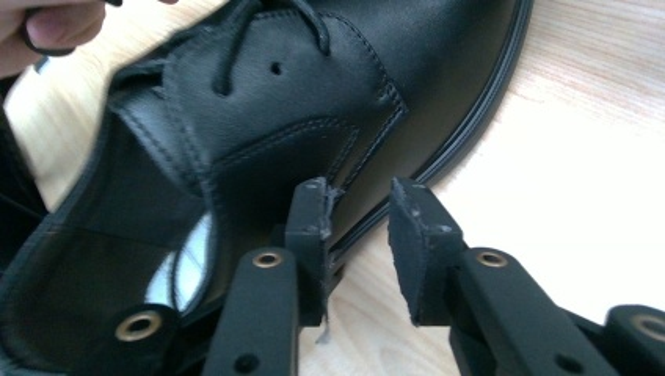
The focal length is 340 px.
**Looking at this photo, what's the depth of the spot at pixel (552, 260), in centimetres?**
13.1 cm

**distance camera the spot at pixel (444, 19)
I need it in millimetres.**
112 mm

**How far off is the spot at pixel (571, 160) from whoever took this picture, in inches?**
5.4 in

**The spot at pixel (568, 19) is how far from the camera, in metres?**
0.154 m

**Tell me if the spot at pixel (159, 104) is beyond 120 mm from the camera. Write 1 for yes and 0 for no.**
0

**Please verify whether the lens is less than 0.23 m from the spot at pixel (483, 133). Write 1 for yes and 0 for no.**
1

